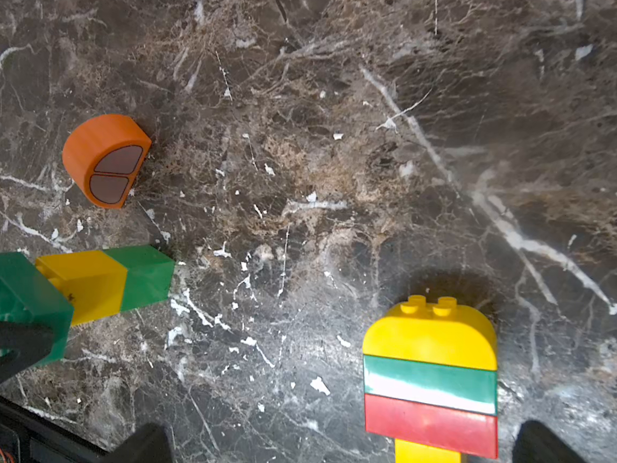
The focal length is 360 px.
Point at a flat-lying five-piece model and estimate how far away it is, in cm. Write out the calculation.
Location: (431, 390)
Opposite edges: (365, 428), (497, 427)
Size in the image = sqrt((497 - 365)**2 + (428 - 427)**2) = 132 px
True size ~ 6.4 cm
Distance = focal length * true size / size in the image = 360 * 6.4 / 132 = 17.5 cm
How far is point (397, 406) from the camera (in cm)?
18.0
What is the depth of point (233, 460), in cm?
27.0
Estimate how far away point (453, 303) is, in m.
0.186
